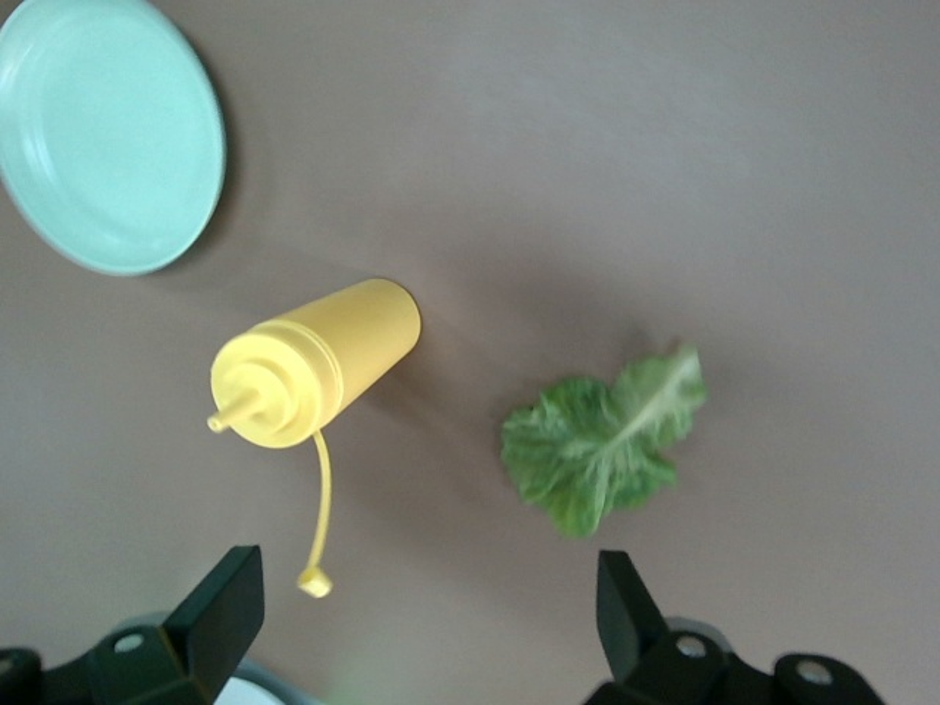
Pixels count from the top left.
Which of these two is farther away from the gripper's fingertips: the mint-green plate at (112, 135) or the leaf?
mint-green plate
Left or right: which way does the yellow squeeze bottle travel to reach the mint-green plate at (112, 135) in this shot?
left
would the gripper's fingertips end up short of the yellow squeeze bottle after going 0.24 m forward? True or false?
false
Regarding the picture, is the yellow squeeze bottle down or up from the mint-green plate at (112, 135)?
down
